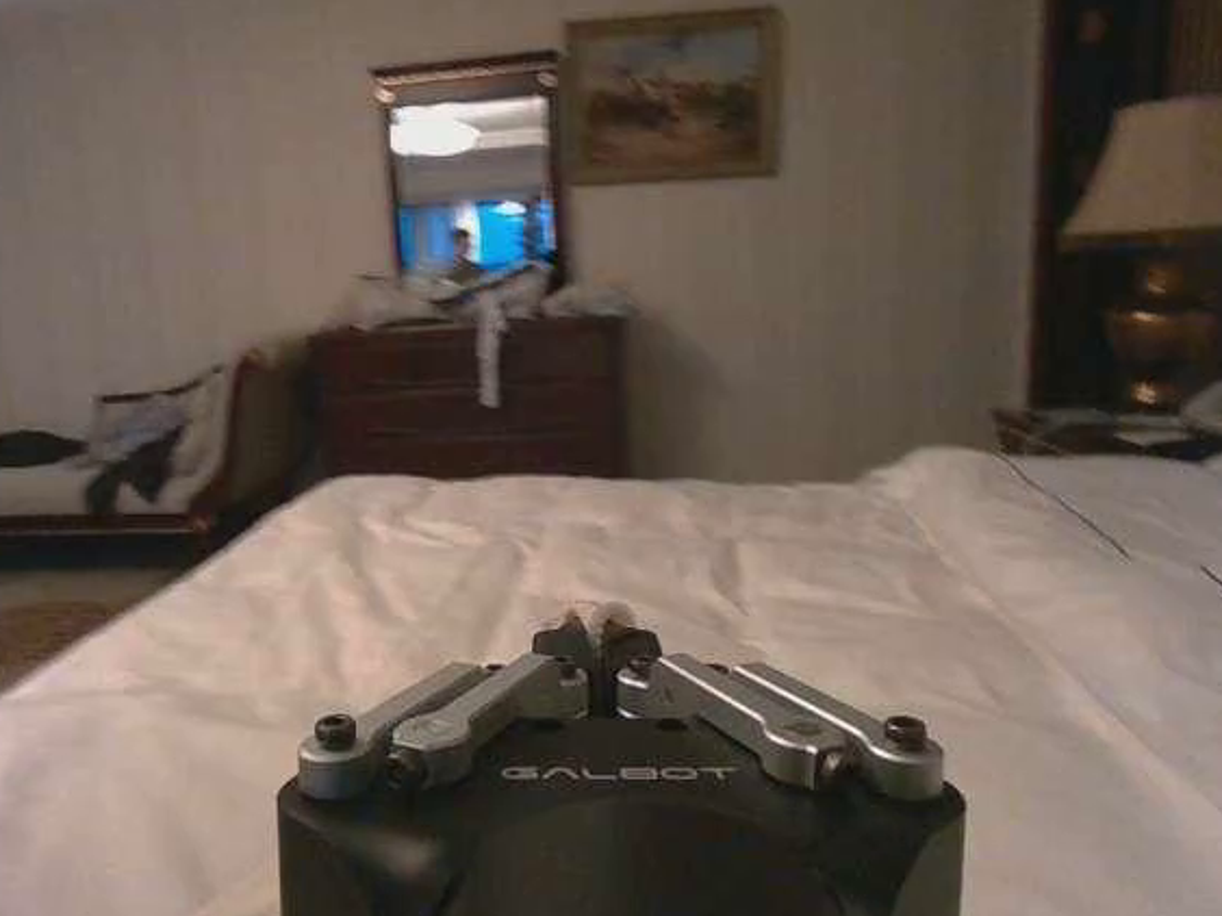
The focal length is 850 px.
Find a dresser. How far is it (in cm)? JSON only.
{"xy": [400, 409], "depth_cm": 319.3}
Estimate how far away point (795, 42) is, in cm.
326.4
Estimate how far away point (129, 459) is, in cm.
317.7
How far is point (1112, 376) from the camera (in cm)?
308.0
